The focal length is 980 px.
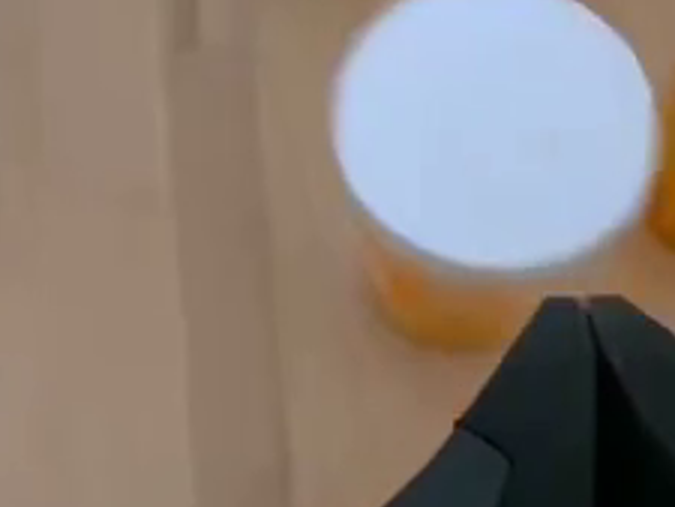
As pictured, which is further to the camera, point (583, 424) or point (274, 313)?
point (274, 313)

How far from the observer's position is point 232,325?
1.121 ft

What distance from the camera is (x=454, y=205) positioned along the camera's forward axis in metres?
0.130

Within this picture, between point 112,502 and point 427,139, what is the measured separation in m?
0.230

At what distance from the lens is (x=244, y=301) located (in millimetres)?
344

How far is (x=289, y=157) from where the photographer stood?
200 millimetres

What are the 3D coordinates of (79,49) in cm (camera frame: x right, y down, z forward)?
(-9.4, -7.7, 37.7)

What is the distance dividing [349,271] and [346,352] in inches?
0.63

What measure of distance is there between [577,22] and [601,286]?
0.224 feet

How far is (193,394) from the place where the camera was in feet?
1.100

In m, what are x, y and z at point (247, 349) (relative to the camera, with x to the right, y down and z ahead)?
(-0.028, 0.032, 0.339)

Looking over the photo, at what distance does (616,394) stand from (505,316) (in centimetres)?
7.9

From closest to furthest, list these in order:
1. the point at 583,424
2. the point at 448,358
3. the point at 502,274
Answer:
the point at 583,424 < the point at 502,274 < the point at 448,358

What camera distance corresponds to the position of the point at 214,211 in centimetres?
35.5

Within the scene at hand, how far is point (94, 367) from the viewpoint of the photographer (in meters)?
0.340

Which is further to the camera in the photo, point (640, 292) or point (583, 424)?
point (640, 292)

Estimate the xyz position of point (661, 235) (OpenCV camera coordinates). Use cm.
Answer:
(6.7, -0.3, 19.1)

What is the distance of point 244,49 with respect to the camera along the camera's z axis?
0.374 metres

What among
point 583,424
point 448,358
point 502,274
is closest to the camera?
point 583,424

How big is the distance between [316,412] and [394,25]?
7.8 cm

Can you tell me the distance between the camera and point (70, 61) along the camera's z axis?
375 mm

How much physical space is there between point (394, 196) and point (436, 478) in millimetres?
68

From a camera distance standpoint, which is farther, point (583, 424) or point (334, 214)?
point (334, 214)
